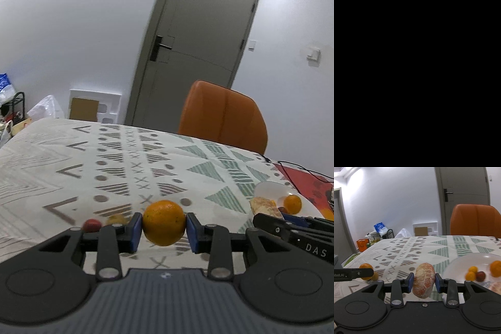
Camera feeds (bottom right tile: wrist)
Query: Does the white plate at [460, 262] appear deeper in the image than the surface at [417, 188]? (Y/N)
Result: N
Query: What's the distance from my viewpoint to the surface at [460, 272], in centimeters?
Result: ~21 cm
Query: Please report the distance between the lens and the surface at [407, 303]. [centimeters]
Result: ~6 cm
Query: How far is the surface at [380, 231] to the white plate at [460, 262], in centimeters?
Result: ~184 cm
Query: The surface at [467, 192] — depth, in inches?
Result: ~47 in
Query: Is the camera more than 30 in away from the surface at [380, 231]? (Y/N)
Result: Y
